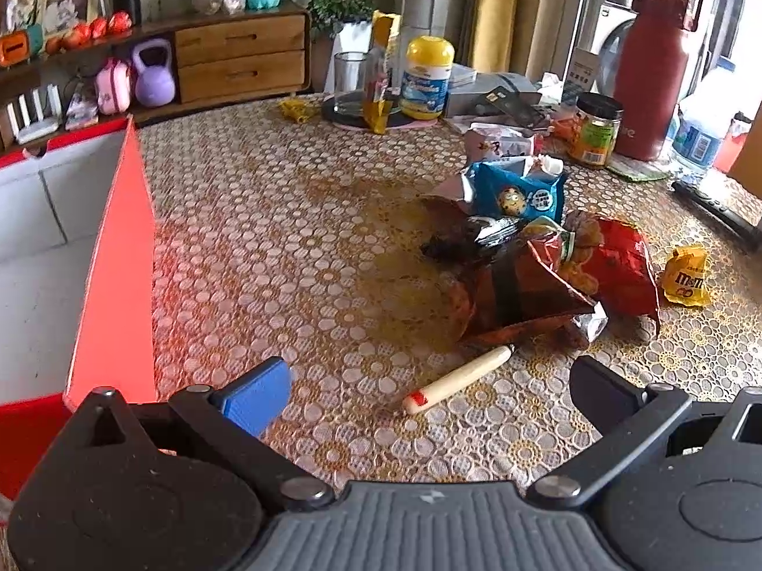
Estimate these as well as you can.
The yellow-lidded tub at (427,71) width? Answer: Roughly 5.9 centimeters.
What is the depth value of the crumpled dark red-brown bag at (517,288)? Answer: Somewhere near 25.8 centimeters.
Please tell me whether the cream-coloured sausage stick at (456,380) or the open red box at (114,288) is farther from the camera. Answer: My answer is the cream-coloured sausage stick.
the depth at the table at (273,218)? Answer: Approximately 36.5 centimeters.
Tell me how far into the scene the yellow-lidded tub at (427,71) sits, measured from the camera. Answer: About 50.5 centimeters from the camera.
